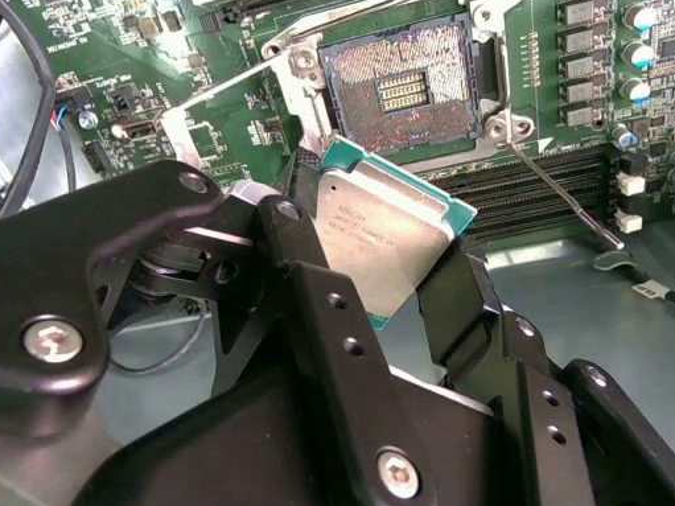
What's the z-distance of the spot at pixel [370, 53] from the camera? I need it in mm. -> 203
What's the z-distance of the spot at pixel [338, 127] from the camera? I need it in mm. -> 220
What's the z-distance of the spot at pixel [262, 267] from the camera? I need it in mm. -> 111
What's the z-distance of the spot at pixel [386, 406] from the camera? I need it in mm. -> 75
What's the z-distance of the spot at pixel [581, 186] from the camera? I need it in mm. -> 236
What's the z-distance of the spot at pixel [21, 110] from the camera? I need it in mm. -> 239
